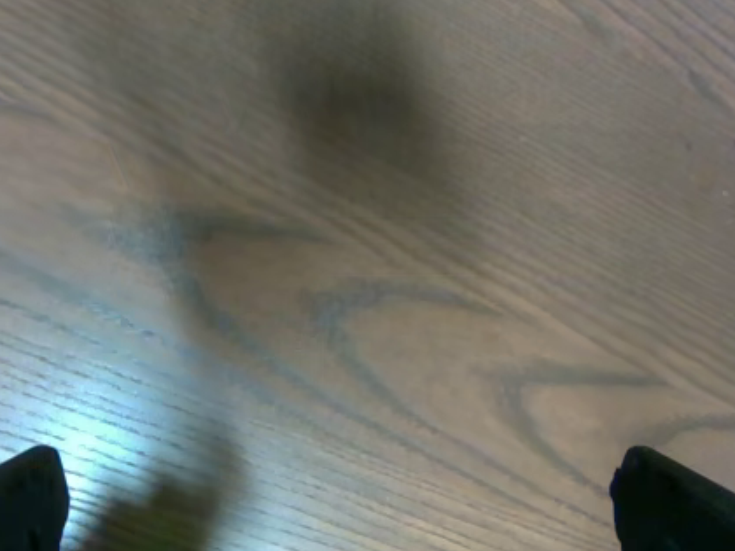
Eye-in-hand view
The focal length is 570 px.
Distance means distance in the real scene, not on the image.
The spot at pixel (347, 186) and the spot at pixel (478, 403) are 13.5 cm apart.
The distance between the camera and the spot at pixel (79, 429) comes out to 24.9 cm.
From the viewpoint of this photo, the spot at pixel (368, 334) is 29.2 cm away.
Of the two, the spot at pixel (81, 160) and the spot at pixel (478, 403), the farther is the spot at pixel (478, 403).
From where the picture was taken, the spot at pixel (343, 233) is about 29.2 cm away.
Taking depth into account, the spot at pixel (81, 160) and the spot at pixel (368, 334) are 16.2 cm apart.
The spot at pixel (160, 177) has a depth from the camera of 26.7 cm.
